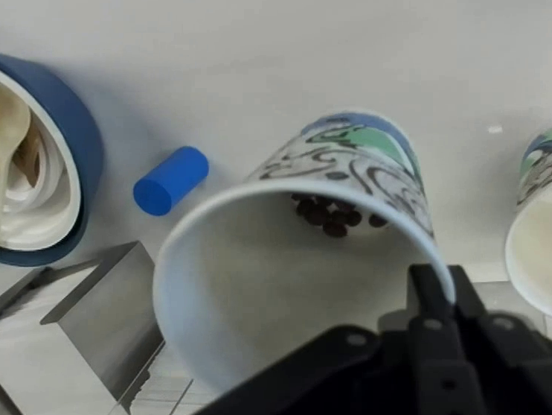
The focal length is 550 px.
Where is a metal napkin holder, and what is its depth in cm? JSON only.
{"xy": [100, 326], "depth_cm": 43.5}
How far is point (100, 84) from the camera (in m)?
0.414
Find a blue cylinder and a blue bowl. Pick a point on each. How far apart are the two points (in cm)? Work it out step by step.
Blue cylinder: pixel (170, 179), depth ≈ 37.9 cm
Blue bowl: pixel (78, 140), depth ≈ 39.0 cm
Offset across the image ≈ 7.5 cm
Depth offset = 39.0 − 37.9 = 1.1 cm
Distance = √(offset across the image² + depth offset²) = √(7.5² + 1.1²) = 7.6 cm
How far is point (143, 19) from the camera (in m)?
0.380
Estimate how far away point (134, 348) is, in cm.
46.3
